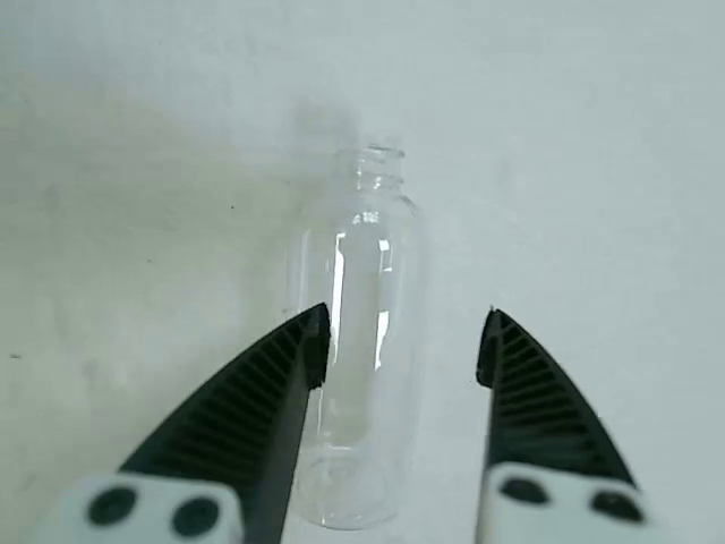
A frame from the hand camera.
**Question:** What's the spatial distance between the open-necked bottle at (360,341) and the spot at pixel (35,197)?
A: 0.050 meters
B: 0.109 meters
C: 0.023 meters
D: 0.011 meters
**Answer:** B

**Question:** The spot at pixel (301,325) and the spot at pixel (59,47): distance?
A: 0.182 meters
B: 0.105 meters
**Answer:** B

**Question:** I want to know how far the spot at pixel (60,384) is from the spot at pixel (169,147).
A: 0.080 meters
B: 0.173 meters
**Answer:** A

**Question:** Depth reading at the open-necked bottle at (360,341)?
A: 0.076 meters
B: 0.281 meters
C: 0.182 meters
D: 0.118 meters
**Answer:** C

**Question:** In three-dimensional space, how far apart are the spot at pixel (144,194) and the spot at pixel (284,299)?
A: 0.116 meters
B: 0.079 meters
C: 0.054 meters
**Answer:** C

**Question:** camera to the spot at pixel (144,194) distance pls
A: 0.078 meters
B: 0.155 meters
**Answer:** B

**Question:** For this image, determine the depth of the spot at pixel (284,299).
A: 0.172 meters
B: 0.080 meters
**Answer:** A

